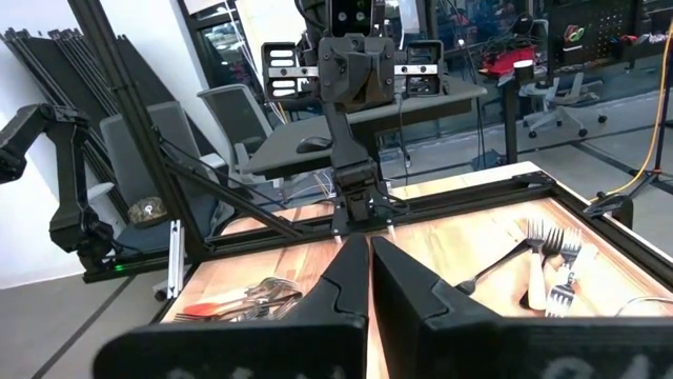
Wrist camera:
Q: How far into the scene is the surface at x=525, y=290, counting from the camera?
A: 45.6 centimeters
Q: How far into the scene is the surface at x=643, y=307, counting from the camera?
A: 38.8 centimeters
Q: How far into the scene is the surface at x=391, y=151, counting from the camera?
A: 364.1 centimeters
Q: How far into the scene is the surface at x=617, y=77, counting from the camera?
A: 329.3 centimeters
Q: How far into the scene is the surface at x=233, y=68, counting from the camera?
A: 350.3 centimeters
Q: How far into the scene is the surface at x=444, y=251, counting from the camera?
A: 57.4 centimeters
